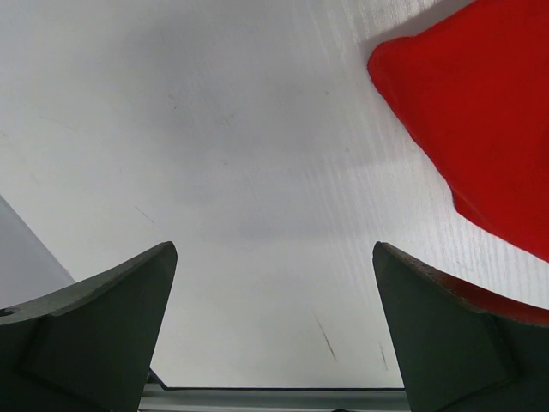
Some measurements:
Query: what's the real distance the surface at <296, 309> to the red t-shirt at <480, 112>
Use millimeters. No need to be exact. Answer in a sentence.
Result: The 3D distance between the surface at <296, 309> and the red t-shirt at <480, 112> comes to 184 millimetres.
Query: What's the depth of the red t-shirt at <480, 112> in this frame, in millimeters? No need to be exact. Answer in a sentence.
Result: The camera is separated from the red t-shirt at <480, 112> by 149 millimetres.
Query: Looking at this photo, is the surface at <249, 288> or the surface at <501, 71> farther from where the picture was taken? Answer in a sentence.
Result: When the surface at <249, 288> and the surface at <501, 71> are compared by camera distance, the farther is the surface at <249, 288>.
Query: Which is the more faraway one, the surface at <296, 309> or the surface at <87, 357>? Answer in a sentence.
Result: Measured from the camera, the farther of the surface at <296, 309> and the surface at <87, 357> is the surface at <296, 309>.
